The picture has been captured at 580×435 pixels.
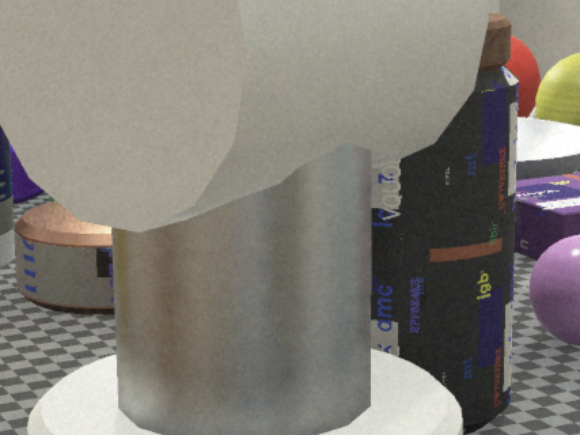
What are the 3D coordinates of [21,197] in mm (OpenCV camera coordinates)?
(-152, -11, 808)

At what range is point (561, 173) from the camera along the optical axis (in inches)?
31.01

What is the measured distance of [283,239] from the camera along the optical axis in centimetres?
35.8

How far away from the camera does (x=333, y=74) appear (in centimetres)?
34.0

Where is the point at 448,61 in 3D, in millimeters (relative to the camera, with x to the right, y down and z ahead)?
(42, -41, 380)

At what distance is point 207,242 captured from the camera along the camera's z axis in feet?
1.173

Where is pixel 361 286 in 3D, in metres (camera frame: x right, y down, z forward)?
(0.019, 0.018, 0.381)

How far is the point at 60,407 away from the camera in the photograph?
0.396 m

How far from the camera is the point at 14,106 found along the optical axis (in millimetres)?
366

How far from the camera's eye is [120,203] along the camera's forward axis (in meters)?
0.347

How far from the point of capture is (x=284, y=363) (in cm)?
36.6

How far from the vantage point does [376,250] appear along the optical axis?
0.443m
